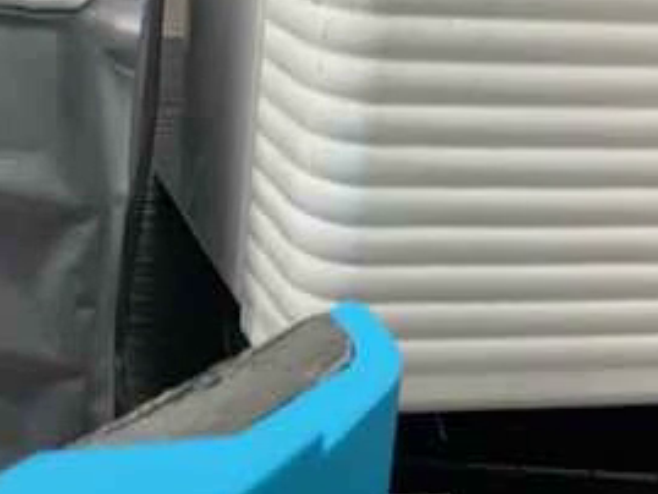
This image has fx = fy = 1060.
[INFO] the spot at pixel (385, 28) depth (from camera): 7 inches
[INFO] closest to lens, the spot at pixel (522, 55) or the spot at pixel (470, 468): The spot at pixel (522, 55)
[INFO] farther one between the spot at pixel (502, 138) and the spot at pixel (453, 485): The spot at pixel (453, 485)
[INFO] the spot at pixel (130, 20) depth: 8 inches
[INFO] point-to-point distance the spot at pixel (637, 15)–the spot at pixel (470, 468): 5 inches
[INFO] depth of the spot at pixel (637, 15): 7 inches
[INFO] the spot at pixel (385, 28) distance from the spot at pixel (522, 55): 1 inch
